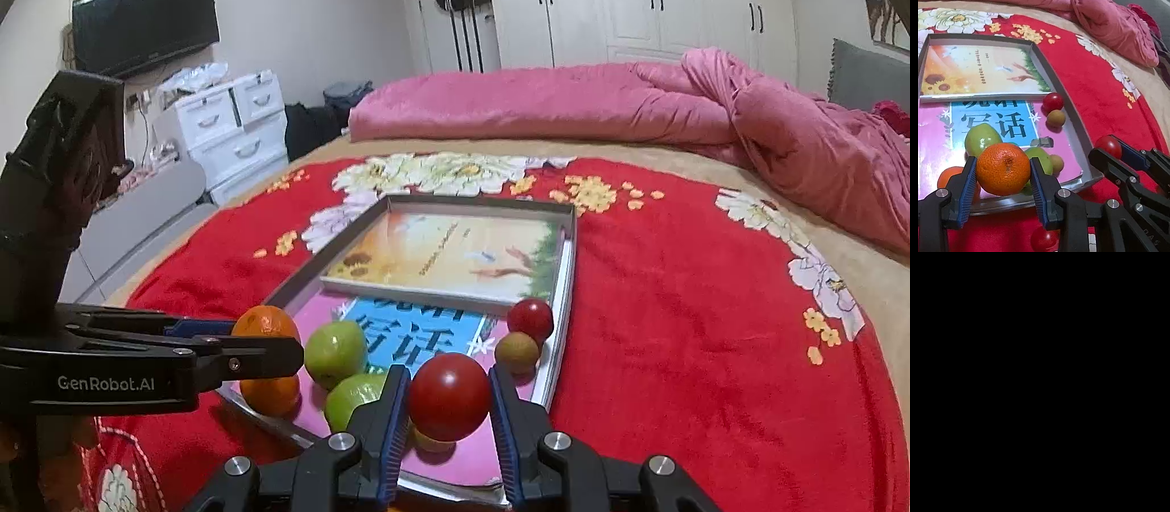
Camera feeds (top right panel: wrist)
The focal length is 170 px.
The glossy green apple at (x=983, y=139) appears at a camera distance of 156 mm.
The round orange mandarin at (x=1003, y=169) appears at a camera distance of 98 mm.
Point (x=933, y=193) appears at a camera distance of 66 mm.
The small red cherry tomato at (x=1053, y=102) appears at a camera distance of 248 mm.
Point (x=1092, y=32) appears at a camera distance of 615 mm.
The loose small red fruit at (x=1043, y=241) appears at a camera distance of 148 mm.
